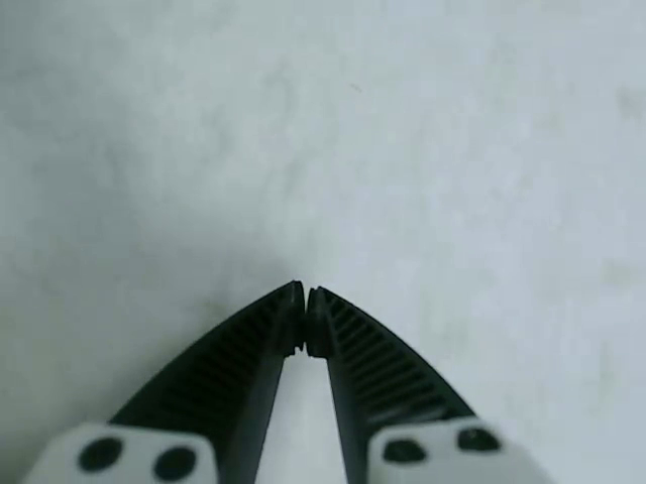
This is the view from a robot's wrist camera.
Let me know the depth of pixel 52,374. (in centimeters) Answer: Around 14 centimeters.
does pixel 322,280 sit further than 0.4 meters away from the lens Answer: No.
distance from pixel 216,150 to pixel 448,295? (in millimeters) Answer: Around 92 millimeters.
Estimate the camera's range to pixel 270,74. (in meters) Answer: Around 0.15 meters.
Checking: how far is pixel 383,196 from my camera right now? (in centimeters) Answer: Around 16 centimeters.
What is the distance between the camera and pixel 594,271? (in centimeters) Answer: Around 17 centimeters.
